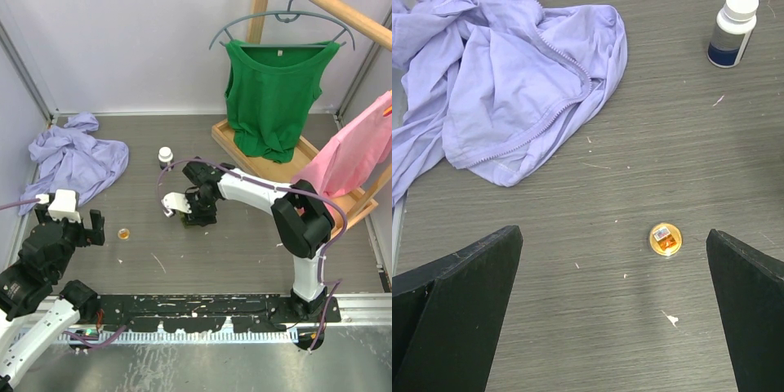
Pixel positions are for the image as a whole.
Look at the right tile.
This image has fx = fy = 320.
How far forward is the dark label at (725,56), measured from the fingertips along where the gripper points? Round it.
35 centimeters
L/R offset to the dark label at (725,56) from the tips? Round it.
15 centimeters right
